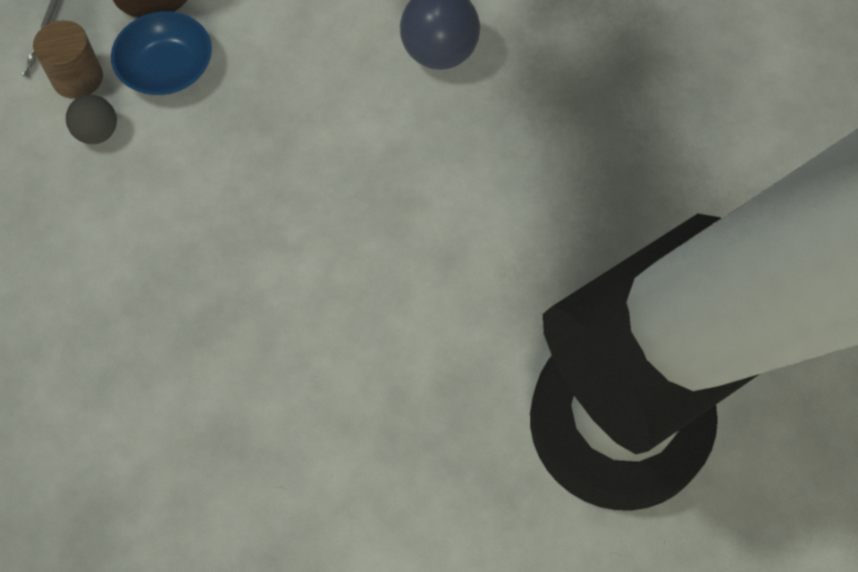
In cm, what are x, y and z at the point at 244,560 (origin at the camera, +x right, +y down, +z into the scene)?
(-12.8, 19.1, 76.5)

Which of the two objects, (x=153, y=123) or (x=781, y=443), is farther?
(x=153, y=123)

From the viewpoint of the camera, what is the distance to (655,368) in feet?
1.93

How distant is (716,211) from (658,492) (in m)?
0.25

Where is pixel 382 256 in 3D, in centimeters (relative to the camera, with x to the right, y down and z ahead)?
(-3.7, -2.3, 86.1)

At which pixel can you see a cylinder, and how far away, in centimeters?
(68, 59), 87.7 centimeters

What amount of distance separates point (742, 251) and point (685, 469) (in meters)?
0.34

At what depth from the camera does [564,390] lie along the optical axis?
780 mm

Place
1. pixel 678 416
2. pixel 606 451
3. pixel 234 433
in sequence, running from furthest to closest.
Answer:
pixel 234 433
pixel 606 451
pixel 678 416

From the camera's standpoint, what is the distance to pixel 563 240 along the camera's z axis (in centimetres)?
86.7

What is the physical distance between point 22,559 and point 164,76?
40.4cm

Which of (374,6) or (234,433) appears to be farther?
(374,6)

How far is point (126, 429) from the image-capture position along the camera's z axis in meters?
0.80

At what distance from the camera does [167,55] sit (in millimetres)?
934

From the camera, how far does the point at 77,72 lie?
892 millimetres

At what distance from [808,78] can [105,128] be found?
0.58m

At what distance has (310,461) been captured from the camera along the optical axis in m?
0.79

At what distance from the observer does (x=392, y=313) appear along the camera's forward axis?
2.761 ft
